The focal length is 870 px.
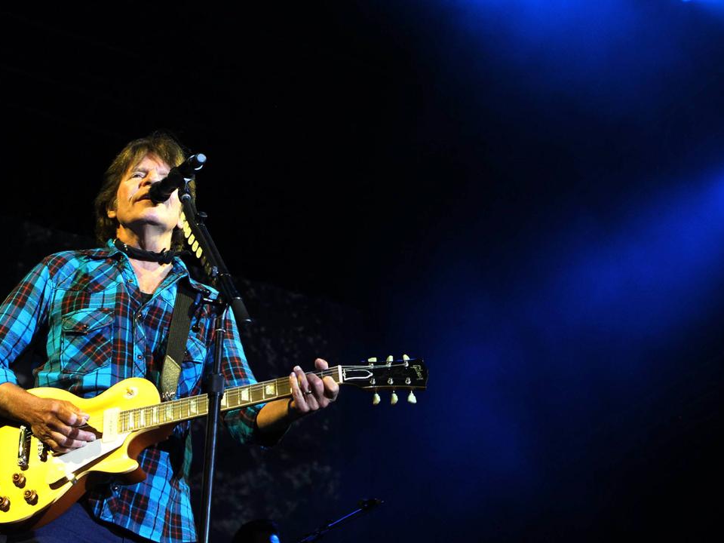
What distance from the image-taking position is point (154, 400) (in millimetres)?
2913

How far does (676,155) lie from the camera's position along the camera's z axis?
6439 millimetres

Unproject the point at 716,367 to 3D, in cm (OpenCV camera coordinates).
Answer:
(287, 78, 692)

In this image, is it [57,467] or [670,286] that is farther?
[670,286]

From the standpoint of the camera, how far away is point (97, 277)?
319 cm

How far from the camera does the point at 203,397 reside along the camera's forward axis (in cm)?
289

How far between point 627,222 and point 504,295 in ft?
4.42

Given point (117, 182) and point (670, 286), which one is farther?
point (670, 286)

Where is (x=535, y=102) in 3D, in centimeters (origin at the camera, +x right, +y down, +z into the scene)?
(122, -120, 610)

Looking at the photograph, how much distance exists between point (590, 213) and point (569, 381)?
5.36 feet

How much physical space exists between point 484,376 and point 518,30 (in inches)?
135

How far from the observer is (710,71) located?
18.9 ft

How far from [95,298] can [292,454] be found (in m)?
4.57

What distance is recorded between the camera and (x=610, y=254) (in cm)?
715

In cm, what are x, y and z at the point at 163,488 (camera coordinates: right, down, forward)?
(-65, 71, 288)

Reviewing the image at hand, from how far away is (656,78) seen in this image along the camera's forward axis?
5.86m

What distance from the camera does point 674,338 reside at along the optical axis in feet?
23.7

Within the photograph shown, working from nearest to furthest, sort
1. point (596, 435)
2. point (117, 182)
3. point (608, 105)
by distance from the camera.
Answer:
point (117, 182), point (608, 105), point (596, 435)

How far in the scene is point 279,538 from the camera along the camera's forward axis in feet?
18.3

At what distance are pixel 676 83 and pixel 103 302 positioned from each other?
172 inches

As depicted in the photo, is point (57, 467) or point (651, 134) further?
point (651, 134)

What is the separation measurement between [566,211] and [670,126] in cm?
115

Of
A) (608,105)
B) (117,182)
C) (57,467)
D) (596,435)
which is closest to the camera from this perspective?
(57,467)
